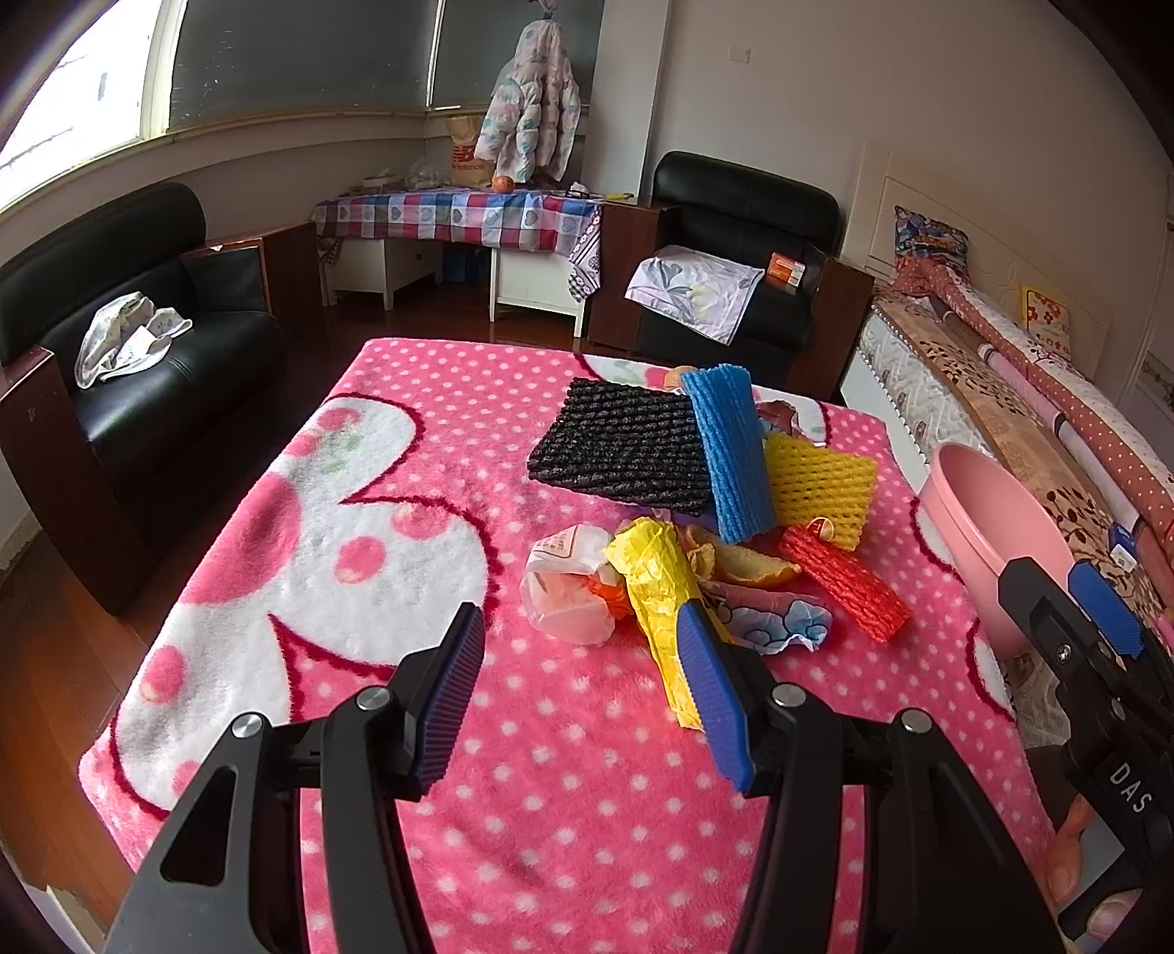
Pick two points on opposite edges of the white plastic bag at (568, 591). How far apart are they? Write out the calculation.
Physical size ≈ 5.3 cm
Endpoints: (563, 639), (576, 526)
Size in pixels = √((576 - 563)² + (639 - 526)²) = 114 px
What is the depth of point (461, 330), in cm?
165.7
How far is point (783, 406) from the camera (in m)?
0.264
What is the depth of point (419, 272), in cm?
187.7
